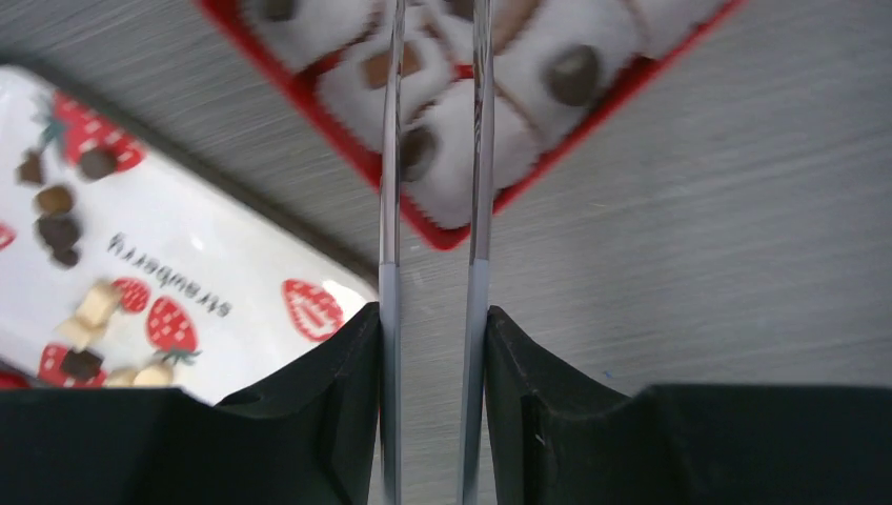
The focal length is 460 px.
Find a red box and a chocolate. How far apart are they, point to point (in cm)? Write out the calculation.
Red box: pixel (332, 128), depth ≈ 27.2 cm
Chocolate: pixel (571, 76), depth ≈ 27.4 cm
Gap across the image ≈ 14.7 cm
Depth gap = 27.4 - 27.2 = 0.2 cm
Distance = √(gap across the image² + depth gap²) = √(14.7² + 0.2²) = 14.7 cm
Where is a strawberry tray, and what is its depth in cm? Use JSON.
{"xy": [240, 295], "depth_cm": 36.4}
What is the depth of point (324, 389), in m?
0.079
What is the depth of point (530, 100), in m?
0.284
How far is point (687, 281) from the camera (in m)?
0.321
